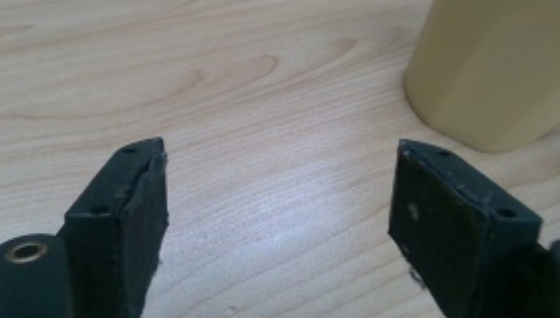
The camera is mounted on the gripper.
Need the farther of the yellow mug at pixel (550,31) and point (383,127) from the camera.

point (383,127)

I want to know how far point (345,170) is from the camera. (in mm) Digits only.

201

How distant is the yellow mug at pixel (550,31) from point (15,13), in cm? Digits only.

24.5

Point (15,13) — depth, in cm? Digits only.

21.9

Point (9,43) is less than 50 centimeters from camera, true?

Yes.

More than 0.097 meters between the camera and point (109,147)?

Yes.

